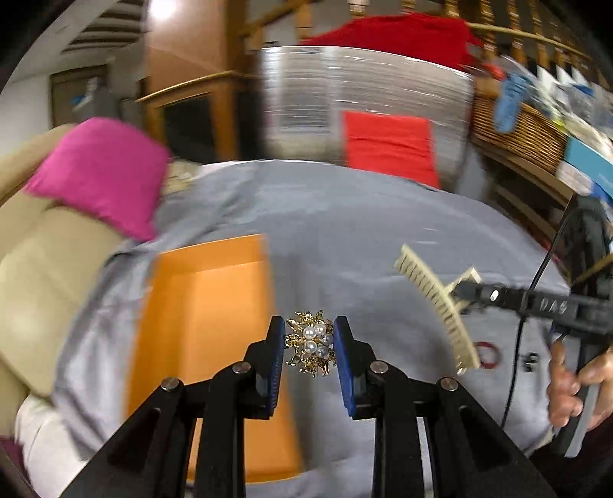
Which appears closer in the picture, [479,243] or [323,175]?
[479,243]

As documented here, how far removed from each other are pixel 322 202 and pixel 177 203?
0.40 metres

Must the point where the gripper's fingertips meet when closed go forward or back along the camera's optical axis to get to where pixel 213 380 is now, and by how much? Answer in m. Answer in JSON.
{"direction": "back", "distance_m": 0.059}

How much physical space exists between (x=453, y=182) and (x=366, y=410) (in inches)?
51.14

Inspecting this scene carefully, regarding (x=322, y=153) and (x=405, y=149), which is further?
(x=322, y=153)

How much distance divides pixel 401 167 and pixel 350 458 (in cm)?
93.4

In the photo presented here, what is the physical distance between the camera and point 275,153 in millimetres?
1057

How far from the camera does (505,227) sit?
57.1cm

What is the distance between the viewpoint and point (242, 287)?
389 millimetres

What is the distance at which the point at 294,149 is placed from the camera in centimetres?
103.8

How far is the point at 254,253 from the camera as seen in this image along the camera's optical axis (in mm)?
424

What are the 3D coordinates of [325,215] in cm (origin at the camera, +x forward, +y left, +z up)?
(60.5, -5.2, 12.2)

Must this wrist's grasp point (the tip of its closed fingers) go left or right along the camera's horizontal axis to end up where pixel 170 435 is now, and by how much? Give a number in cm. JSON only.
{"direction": "left", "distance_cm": 3.9}

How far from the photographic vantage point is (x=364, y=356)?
88 mm

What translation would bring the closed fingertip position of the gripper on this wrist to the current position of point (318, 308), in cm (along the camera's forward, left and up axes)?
(22.3, -2.0, -3.6)

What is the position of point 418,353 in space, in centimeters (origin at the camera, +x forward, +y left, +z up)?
(28.9, -15.9, -12.8)

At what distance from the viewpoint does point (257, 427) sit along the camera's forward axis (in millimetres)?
220

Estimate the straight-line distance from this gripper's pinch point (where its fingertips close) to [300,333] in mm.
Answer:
7

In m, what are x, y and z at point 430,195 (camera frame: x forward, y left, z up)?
(0.711, -0.432, 0.231)

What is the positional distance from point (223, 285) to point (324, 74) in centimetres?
96.4

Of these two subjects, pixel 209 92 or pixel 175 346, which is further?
pixel 209 92

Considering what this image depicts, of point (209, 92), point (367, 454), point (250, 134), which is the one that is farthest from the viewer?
point (250, 134)

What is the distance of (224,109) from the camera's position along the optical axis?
0.74m

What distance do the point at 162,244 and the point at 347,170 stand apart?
24.30 inches

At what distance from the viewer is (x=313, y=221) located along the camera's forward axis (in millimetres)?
577

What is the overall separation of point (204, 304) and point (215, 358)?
0.11 m

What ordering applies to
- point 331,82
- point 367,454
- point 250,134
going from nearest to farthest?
point 367,454 → point 331,82 → point 250,134
